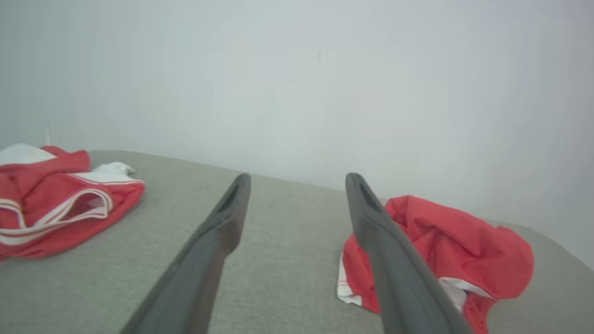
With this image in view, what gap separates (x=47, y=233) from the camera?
219 millimetres

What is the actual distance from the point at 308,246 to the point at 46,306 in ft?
0.88

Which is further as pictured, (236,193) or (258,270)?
(258,270)

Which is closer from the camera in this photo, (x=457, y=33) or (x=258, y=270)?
(x=258, y=270)

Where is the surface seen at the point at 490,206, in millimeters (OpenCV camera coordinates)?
(625, 127, 740)

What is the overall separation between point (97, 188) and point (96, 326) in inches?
6.20

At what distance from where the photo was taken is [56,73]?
54.4cm

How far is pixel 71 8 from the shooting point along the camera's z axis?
0.50 m

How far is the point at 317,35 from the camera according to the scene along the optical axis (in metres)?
0.55

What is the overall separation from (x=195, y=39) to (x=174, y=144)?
26.6 centimetres

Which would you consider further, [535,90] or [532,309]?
[535,90]

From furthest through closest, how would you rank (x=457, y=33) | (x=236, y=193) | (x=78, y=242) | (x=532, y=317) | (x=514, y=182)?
(x=514, y=182) > (x=457, y=33) > (x=532, y=317) > (x=78, y=242) > (x=236, y=193)

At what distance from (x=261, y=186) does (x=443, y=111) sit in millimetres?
527

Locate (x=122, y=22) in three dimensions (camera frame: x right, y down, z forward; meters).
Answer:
(-0.398, -0.329, 0.519)

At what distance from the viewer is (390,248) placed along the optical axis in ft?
0.23

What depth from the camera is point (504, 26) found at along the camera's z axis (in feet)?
1.79

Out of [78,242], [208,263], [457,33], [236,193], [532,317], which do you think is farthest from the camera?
[457,33]

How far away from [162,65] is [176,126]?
0.478ft

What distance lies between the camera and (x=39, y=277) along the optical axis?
7.90 inches

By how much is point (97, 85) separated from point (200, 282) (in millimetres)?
721

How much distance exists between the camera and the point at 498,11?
0.53 metres

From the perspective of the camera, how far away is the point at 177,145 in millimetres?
625

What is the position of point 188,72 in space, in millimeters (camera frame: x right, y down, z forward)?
(-261, -227, 566)
